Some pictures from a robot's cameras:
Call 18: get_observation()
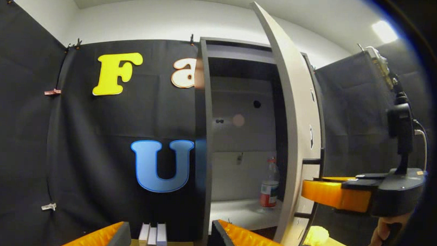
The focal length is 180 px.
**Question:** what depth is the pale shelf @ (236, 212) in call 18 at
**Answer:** 54.0 centimeters.

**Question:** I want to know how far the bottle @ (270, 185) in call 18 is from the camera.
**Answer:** 53.9 centimeters.

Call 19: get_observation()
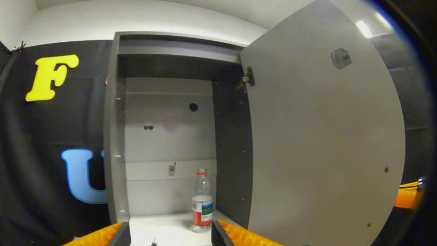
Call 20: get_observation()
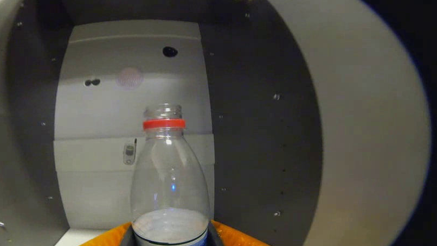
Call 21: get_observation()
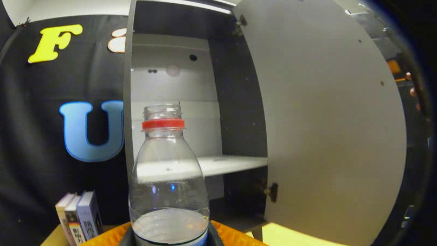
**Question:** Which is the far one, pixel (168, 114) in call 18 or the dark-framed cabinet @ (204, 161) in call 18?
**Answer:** Pixel (168, 114) in call 18.

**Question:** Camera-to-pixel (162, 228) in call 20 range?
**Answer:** 8.8 centimeters.

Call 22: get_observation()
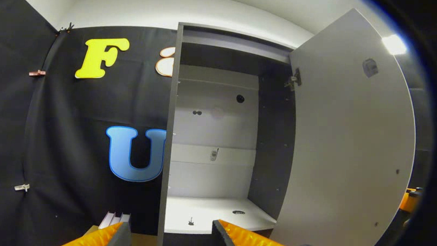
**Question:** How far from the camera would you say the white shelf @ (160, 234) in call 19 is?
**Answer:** 38.4 centimeters.

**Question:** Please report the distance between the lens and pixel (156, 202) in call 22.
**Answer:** 71.5 centimeters.

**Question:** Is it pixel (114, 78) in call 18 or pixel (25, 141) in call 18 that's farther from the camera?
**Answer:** Pixel (114, 78) in call 18.

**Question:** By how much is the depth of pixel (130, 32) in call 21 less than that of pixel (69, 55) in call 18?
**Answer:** 40.8 centimeters.

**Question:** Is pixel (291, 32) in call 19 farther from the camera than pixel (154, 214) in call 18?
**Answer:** No.

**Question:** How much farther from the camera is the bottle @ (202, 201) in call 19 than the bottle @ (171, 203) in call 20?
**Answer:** 34.3 centimeters.

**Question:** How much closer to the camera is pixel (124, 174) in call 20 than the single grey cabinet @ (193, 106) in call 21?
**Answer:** 37.0 centimeters.

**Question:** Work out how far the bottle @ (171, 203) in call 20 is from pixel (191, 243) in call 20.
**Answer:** 3.9 centimeters.

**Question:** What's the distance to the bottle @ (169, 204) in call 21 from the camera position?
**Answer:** 9.3 centimeters.

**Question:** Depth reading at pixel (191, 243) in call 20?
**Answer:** 9.1 centimeters.

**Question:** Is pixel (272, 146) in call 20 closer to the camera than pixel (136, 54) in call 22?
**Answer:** Yes.

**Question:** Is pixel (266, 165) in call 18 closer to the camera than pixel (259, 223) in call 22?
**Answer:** No.

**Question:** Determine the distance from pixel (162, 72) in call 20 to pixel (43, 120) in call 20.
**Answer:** 27.2 centimeters.

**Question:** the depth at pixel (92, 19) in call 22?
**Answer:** 74.0 centimeters.

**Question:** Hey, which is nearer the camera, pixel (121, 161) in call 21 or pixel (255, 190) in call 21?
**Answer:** Pixel (255, 190) in call 21.

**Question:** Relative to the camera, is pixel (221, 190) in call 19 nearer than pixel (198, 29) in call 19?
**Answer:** Yes.

